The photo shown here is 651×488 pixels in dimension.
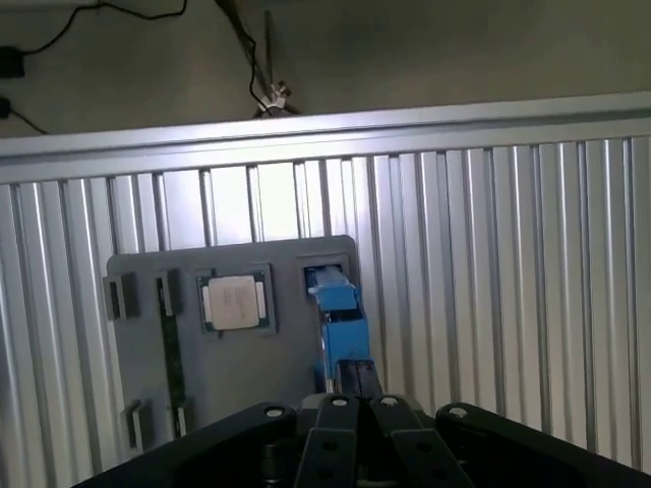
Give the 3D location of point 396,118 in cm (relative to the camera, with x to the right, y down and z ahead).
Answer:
(5.9, -10.8, 33.0)

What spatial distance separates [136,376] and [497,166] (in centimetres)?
35.1

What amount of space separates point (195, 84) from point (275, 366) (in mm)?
1033

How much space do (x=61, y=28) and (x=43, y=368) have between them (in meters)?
1.181

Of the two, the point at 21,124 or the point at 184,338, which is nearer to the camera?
the point at 184,338

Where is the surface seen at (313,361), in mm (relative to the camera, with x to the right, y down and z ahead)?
(-9, 95, 336)

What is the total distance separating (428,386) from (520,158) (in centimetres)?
21.1

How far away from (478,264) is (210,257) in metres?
0.226

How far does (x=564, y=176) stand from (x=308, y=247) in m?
0.226

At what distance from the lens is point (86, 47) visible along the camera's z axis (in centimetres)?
112.6

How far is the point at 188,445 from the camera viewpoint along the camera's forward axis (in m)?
0.085

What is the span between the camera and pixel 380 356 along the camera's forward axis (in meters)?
0.343

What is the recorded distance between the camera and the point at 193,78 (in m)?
1.135

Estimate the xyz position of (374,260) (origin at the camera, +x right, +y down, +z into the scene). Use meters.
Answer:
(0.042, 0.010, 0.339)

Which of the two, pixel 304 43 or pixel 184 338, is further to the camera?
pixel 304 43

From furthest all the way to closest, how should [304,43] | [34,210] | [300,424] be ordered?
[304,43] → [34,210] → [300,424]

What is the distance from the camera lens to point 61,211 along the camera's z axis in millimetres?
330

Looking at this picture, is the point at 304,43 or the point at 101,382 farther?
the point at 304,43

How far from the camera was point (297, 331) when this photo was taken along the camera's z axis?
0.334 meters

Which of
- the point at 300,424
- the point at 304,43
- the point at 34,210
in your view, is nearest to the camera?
the point at 300,424

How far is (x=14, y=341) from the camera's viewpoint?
1.102 ft

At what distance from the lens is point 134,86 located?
1.135m

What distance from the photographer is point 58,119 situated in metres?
1.139
